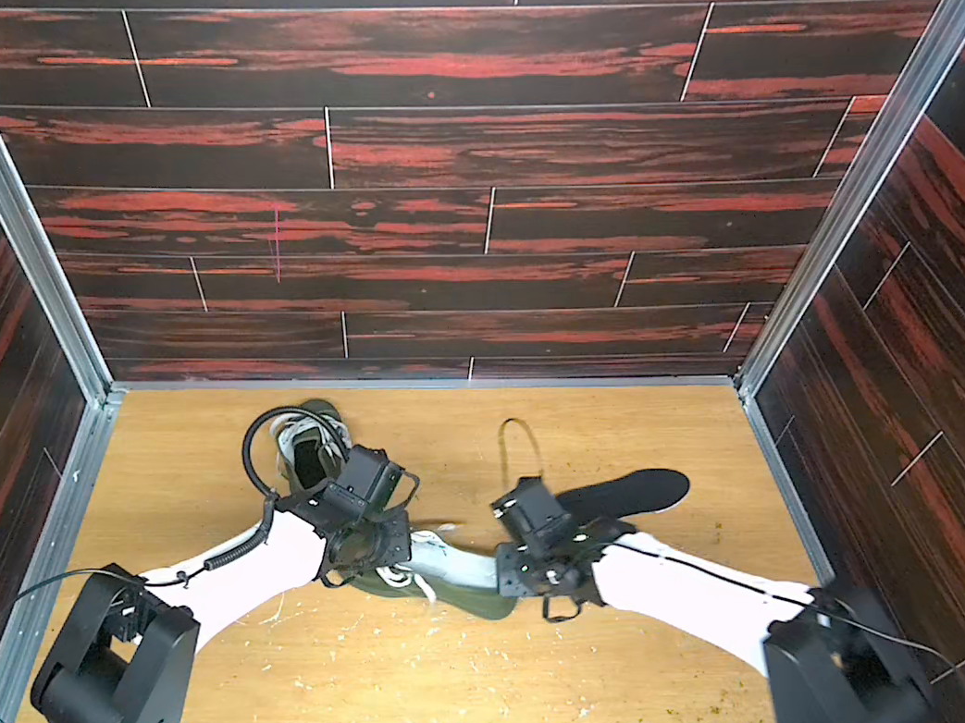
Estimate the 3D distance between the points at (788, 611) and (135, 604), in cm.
47.8
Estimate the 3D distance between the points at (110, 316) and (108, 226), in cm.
18.2
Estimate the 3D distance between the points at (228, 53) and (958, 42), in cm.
86.2
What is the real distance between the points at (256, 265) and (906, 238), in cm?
89.1
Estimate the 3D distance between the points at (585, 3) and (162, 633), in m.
0.804
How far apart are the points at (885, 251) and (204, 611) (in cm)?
98.3
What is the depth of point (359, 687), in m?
0.887
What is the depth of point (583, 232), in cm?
101.7
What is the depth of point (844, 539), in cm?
100.6
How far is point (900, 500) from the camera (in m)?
0.892
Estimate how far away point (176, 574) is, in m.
0.519
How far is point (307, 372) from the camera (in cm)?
125.1
